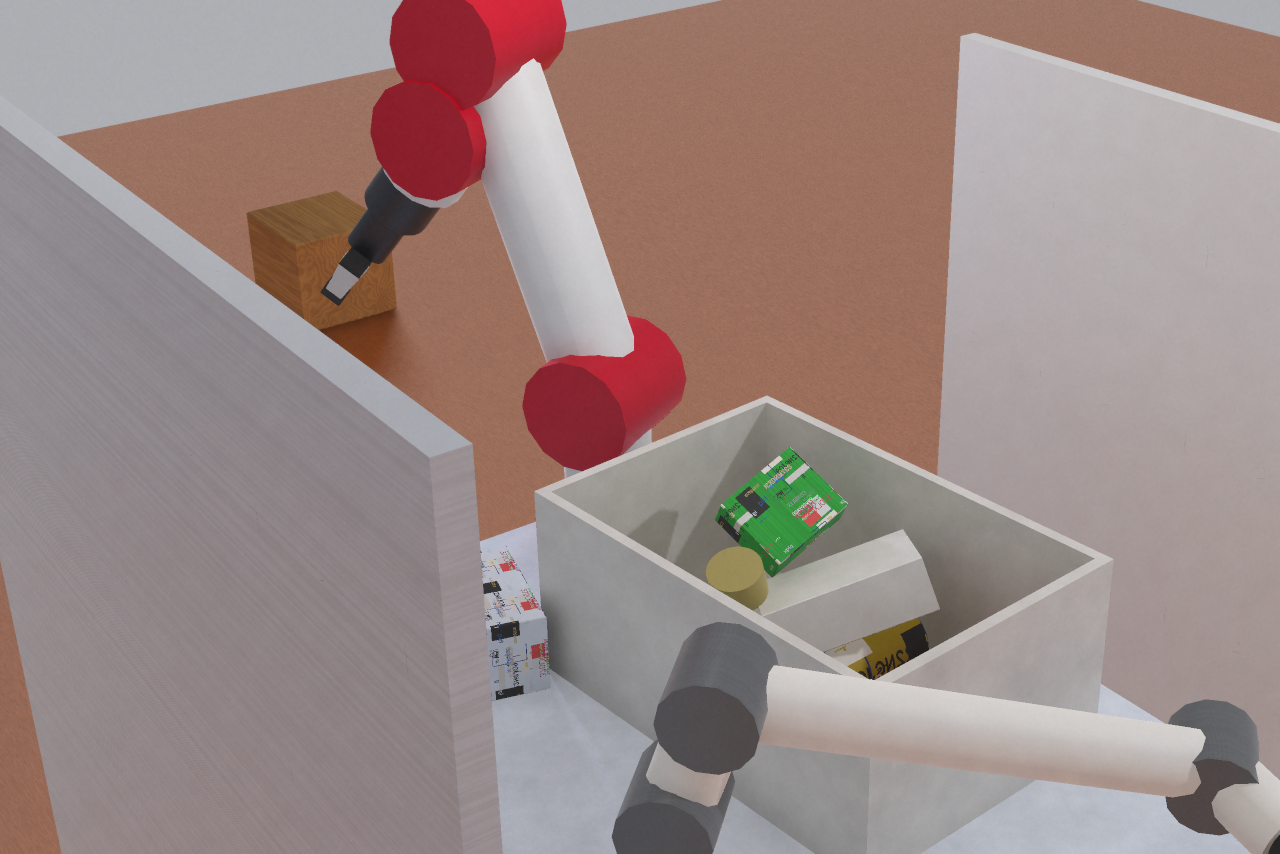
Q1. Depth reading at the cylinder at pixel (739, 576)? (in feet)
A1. 4.9

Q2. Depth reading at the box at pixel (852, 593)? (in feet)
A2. 4.8

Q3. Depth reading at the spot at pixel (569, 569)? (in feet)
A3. 5.0

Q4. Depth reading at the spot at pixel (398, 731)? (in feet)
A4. 2.9

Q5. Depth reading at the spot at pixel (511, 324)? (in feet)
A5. 14.5

